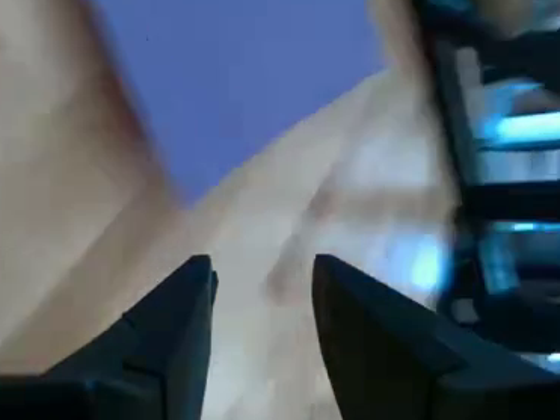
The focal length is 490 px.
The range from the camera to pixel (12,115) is 140 mm.
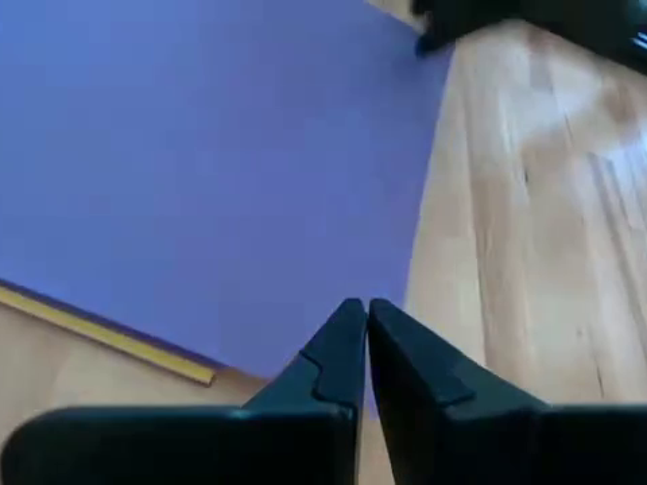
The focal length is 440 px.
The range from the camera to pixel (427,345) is 78 mm.
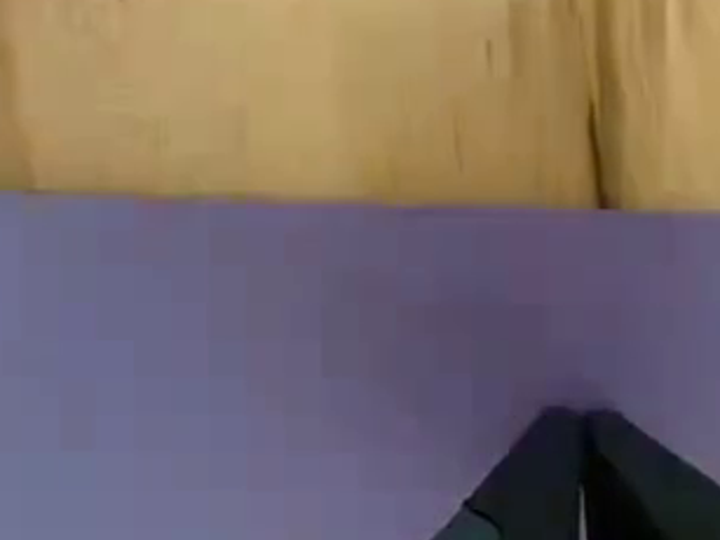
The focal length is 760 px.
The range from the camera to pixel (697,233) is 93 mm.
